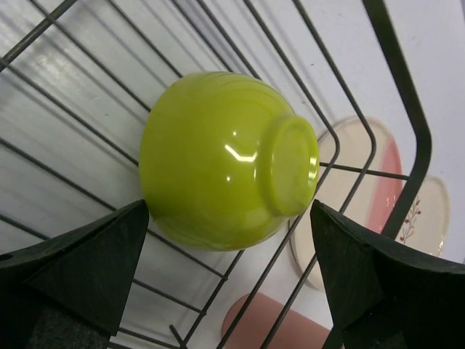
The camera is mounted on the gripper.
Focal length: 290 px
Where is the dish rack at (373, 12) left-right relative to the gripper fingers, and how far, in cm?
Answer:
Looks like 7.5 cm to the right.
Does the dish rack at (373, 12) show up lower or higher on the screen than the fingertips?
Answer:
The dish rack at (373, 12) is higher in the photo.
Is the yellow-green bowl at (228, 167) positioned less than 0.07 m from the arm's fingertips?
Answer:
Yes.
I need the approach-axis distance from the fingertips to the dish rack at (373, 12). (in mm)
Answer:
76 mm along the approach axis.
